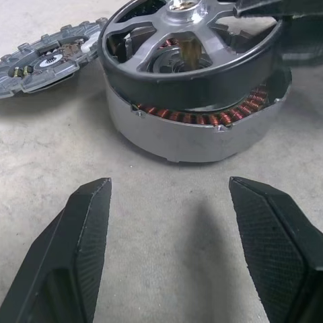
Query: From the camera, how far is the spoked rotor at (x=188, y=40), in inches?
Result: approx. 3.6 in
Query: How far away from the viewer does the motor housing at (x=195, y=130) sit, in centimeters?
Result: approx. 8.8 cm
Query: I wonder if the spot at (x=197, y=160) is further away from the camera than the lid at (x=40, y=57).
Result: no
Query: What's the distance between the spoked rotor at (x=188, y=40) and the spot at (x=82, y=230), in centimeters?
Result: approx. 7.0 cm
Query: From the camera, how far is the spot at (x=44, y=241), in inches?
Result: approx. 2.4 in
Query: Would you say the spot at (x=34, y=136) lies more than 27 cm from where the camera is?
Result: no
